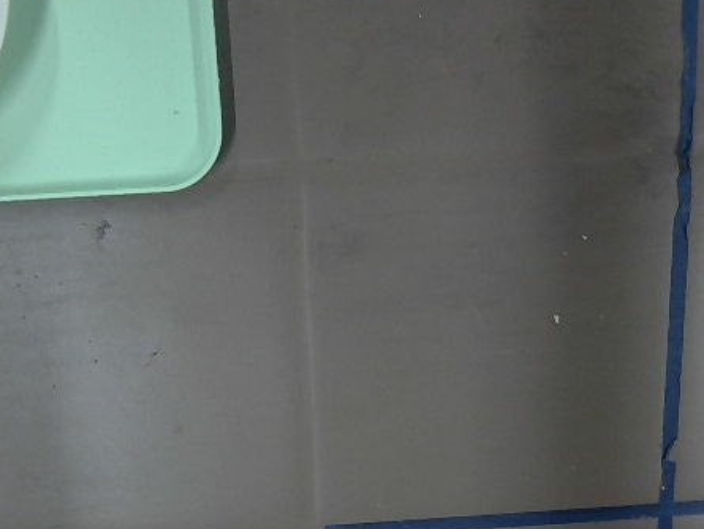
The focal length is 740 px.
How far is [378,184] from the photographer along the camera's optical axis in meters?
0.445

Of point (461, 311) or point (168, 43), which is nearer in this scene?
point (168, 43)

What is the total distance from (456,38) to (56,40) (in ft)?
0.749

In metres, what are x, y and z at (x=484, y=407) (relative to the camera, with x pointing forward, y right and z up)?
(0.474, 0.085, -0.092)

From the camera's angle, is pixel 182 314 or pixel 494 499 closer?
pixel 182 314

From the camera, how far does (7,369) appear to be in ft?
1.428

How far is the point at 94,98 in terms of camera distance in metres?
0.419

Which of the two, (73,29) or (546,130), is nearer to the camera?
(73,29)

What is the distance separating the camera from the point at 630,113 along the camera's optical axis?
456mm

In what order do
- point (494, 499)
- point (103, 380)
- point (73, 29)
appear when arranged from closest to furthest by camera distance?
point (73, 29) → point (103, 380) → point (494, 499)

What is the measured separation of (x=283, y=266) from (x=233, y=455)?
0.126 m

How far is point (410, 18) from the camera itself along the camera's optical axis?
43.3 cm

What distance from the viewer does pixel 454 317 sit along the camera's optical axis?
0.463m

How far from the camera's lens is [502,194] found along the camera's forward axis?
455 millimetres

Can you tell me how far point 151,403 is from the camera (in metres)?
0.449

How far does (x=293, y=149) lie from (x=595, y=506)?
0.306m

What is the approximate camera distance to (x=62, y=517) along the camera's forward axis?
45.3 centimetres

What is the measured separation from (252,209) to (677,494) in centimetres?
33.8

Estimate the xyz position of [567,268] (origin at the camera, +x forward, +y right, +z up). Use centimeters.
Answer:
(46.6, 13.2, -0.3)

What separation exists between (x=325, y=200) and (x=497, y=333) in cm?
13.7

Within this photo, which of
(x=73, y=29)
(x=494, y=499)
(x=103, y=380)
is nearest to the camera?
(x=73, y=29)

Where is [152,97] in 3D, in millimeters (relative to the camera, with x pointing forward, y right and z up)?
(422, -115, 96)

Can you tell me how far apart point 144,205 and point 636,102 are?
297mm
